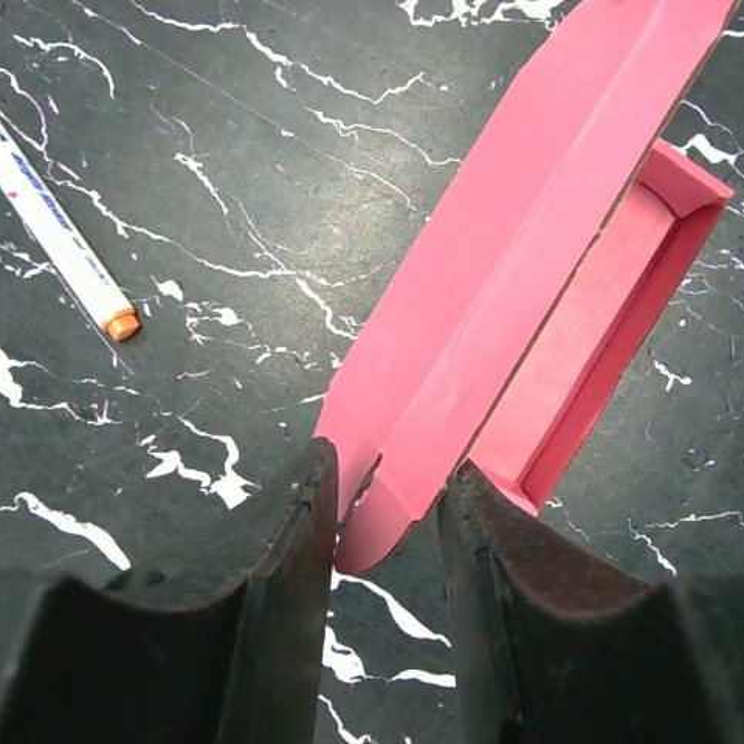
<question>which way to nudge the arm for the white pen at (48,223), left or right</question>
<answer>left</answer>
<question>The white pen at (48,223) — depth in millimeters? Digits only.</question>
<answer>226</answer>
